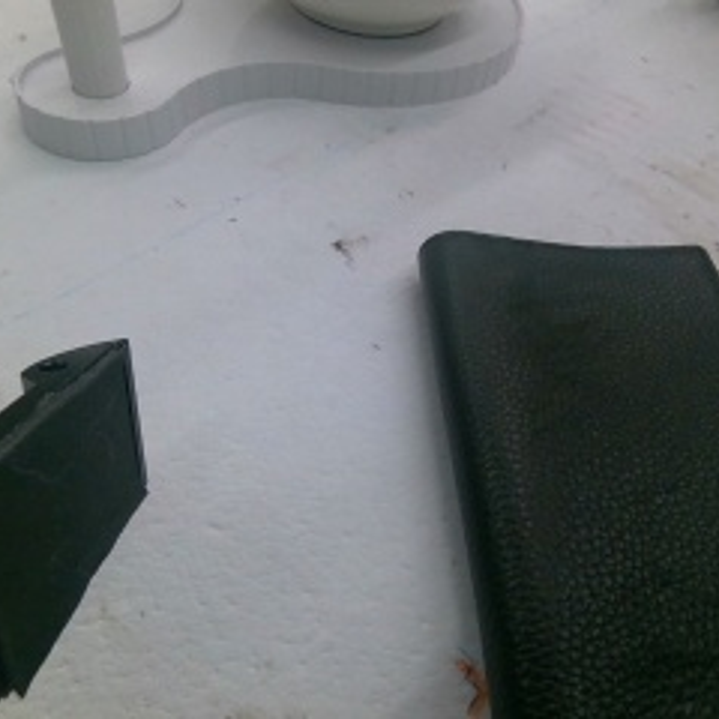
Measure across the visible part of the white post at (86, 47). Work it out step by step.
Actual size ≈ 1.9 cm
Edge pixels: (64, 53), (116, 40)
Size in pixels = √((116 - 64)² + (53 - 40)²) = 54 px
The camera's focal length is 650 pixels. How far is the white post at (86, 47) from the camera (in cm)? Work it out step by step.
Distance from the camera = focal length · actual size / size in pixels = 650 · 1.9 / 54 = 22.9 cm
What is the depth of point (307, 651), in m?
0.13
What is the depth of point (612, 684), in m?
0.12
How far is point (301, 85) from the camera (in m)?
0.28
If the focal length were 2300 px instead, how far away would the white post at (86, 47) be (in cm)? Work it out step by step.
Distance from the camera = focal length · actual size / size in pixels = 2300 · 1.9 / 54 = 80.9 cm
